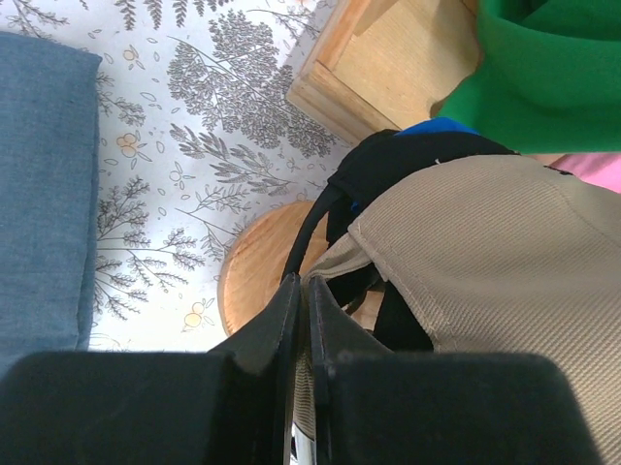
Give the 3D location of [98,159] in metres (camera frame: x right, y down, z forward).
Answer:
(-0.146, -0.053, 0.255)

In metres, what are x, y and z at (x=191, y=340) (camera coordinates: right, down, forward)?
(-0.096, 0.081, 0.296)

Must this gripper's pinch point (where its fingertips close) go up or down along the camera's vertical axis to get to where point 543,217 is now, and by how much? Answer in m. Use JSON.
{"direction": "up", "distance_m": 0.025}

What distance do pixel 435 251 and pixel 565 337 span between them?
4.4 centimetres

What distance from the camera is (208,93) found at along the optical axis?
0.991ft

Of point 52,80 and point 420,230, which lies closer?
point 420,230

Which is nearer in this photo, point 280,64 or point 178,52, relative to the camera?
point 178,52

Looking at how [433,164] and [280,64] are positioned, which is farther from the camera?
[280,64]

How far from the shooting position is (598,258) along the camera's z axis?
11.7 centimetres

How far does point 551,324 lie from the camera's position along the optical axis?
0.100m

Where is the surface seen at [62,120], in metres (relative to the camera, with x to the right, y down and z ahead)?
(-0.159, -0.074, 0.236)

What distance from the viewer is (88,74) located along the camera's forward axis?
245mm

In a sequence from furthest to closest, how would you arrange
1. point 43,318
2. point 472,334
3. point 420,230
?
point 43,318 → point 420,230 → point 472,334

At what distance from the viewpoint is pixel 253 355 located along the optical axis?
75 millimetres

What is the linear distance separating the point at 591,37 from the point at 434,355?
362mm

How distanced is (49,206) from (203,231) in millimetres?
104

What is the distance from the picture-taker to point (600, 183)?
1.178ft

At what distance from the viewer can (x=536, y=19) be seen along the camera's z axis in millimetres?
328

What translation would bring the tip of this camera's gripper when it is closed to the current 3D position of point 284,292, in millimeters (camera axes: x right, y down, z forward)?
(-5, -1, -28)

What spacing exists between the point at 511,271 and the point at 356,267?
0.165 feet

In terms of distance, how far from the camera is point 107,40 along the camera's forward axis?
0.272m

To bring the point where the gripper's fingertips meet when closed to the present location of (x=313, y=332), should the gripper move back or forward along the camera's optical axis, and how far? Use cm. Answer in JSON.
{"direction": "back", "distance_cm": 5.9}

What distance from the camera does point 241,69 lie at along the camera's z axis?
31.4 centimetres

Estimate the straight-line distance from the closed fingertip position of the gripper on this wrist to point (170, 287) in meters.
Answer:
0.177

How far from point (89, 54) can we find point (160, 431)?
29.3 cm

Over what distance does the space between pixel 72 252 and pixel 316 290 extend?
0.194m

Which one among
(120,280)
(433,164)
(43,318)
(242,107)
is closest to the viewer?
(433,164)
